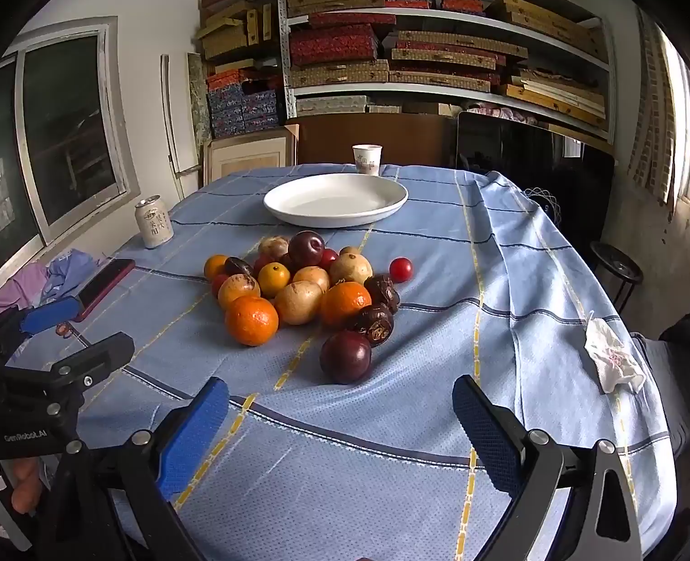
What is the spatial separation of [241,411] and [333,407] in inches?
2.56

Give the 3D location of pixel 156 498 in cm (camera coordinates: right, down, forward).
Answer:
(-4.3, 4.8, 3.7)

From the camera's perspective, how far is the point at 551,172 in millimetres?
1071

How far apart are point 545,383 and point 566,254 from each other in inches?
10.42

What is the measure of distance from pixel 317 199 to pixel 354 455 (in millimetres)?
487

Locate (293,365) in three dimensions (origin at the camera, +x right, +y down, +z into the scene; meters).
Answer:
(-0.042, 0.069, 0.218)

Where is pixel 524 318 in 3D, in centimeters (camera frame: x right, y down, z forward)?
(19.0, 3.7, 24.9)

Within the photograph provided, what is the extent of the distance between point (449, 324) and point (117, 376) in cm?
31.8

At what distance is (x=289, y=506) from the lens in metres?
0.117

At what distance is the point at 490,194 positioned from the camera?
565mm

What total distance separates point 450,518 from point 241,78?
2062 mm

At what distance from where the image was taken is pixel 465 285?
11.89 inches

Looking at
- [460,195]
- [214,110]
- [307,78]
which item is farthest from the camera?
[214,110]

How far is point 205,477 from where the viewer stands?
0.413 feet

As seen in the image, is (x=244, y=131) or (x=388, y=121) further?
(x=244, y=131)

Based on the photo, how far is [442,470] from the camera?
0.138 meters

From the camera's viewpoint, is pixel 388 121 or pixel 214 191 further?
pixel 388 121

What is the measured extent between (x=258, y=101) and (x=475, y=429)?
6.144 ft

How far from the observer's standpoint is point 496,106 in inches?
44.49

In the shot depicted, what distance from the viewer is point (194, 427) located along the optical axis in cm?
7.3

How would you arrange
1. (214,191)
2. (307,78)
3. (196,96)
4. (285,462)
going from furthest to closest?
1. (196,96)
2. (307,78)
3. (214,191)
4. (285,462)

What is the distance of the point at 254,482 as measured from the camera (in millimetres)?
128

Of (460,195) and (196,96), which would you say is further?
(196,96)
